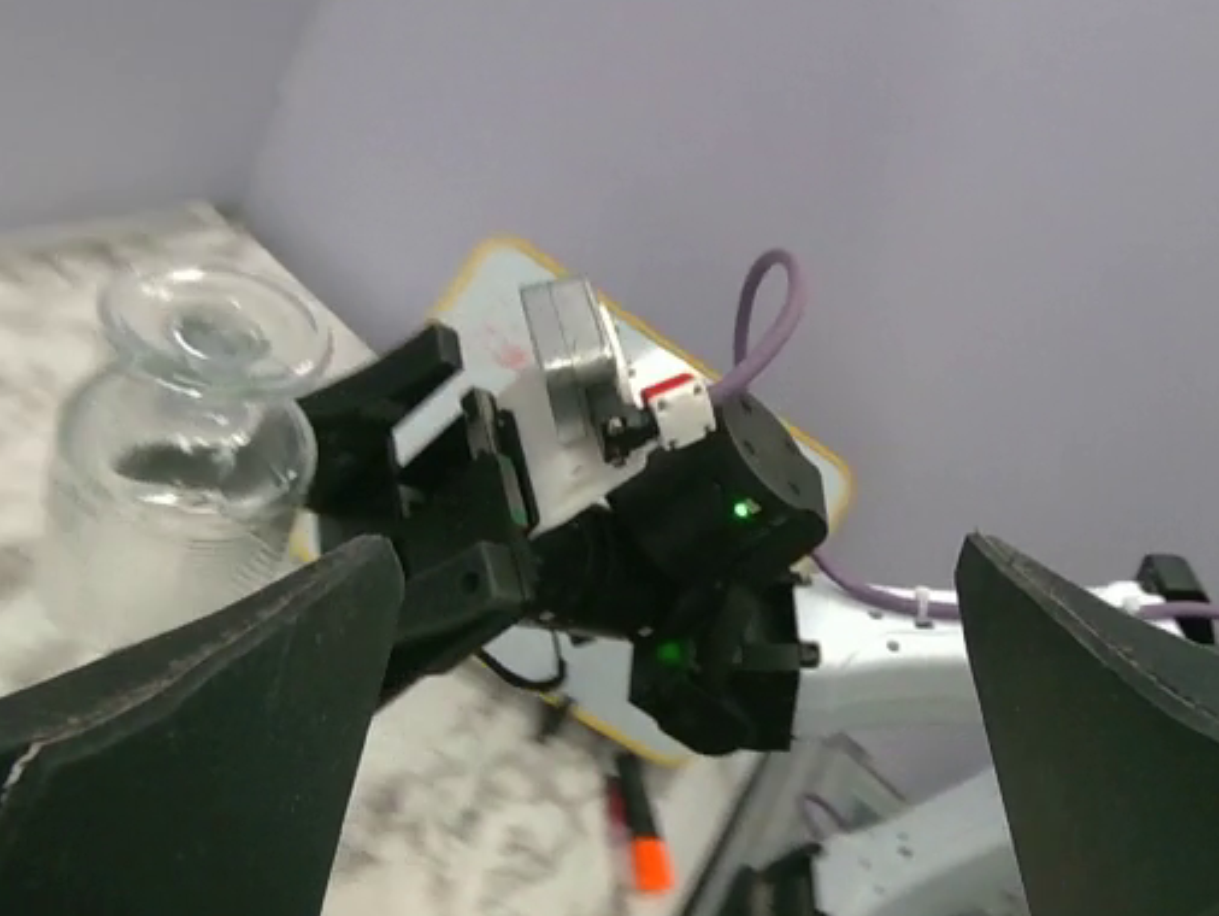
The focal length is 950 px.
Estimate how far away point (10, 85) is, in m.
0.643
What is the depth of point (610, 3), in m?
0.749
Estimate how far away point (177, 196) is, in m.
0.865
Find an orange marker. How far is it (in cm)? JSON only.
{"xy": [651, 859], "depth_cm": 68.1}
